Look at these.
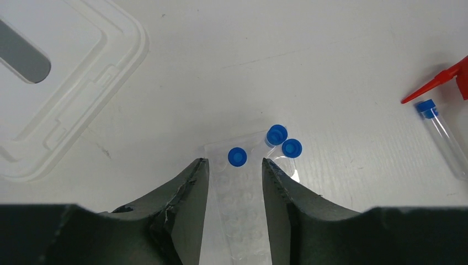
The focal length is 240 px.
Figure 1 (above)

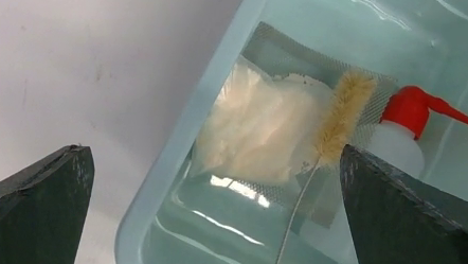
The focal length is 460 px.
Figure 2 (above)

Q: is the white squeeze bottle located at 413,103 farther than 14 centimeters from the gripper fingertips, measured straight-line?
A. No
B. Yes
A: B. Yes
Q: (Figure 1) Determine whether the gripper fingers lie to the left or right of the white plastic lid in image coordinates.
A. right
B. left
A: A. right
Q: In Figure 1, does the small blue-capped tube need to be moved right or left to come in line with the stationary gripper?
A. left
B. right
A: A. left
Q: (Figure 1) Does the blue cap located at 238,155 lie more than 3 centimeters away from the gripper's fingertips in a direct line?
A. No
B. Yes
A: A. No
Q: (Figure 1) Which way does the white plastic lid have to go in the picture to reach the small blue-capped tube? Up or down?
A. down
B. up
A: A. down
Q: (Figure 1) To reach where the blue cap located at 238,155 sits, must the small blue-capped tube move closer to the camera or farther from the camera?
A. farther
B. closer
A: B. closer
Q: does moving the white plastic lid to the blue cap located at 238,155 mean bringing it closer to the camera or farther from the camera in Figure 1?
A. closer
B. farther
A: A. closer
